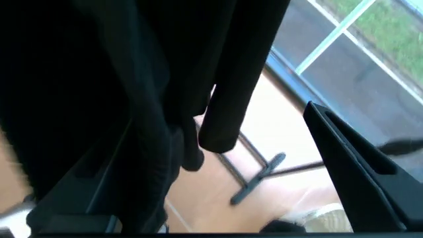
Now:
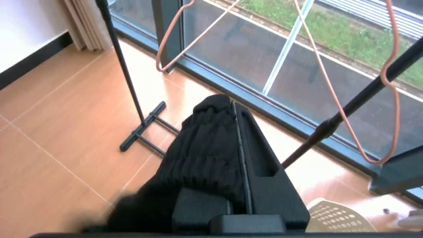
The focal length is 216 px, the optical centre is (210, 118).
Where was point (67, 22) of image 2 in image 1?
out of view
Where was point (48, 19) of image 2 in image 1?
out of view
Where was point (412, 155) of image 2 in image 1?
out of view
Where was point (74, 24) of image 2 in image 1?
out of view
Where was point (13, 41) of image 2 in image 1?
out of view
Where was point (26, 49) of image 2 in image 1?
out of view
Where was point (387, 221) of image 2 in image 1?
out of view
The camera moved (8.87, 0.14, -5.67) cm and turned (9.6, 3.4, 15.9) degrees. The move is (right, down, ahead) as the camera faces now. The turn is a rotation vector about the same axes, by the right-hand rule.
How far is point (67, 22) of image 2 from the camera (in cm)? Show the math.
Match in image 1: out of view, so can't triangulate
Depth ~ 132.8 cm
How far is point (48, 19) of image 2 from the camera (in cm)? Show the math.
Match in image 1: out of view, so can't triangulate
Depth ~ 139.9 cm
